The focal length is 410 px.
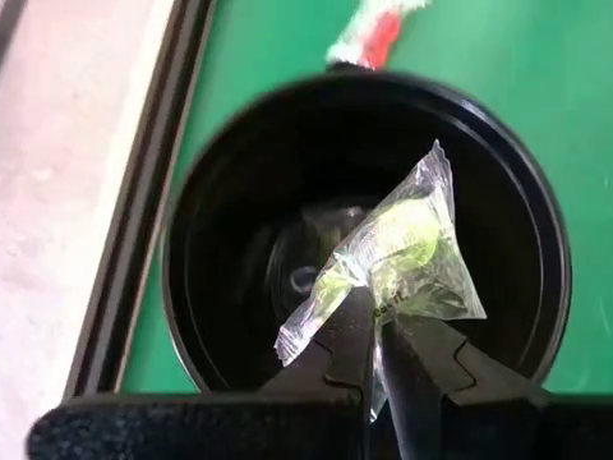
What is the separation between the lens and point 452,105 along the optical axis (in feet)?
0.51

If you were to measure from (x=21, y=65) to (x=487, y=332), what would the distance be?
1.59 metres

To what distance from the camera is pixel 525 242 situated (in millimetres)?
157

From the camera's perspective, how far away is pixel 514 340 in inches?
5.99

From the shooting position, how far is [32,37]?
4.427ft

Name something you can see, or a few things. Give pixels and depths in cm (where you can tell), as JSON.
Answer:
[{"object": "clear-wrapped green candy", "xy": [399, 253]}, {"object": "black bowl", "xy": [528, 230], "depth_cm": 15.4}]

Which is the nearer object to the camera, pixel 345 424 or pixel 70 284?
pixel 345 424

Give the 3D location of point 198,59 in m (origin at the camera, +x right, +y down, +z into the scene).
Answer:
(-0.076, -0.121, 0.301)

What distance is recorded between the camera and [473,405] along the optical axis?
50 mm

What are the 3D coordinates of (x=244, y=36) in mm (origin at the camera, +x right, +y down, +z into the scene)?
(-44, -139, 302)

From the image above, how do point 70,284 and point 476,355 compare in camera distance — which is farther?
point 70,284

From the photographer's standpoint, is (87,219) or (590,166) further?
(87,219)

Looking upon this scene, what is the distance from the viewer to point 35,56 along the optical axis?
133.3 cm

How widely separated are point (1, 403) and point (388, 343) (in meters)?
1.36

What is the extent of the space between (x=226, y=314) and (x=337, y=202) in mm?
96

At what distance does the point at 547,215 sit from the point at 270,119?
11.3cm

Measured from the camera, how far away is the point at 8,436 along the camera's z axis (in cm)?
109.3

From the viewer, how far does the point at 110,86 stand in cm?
127.1
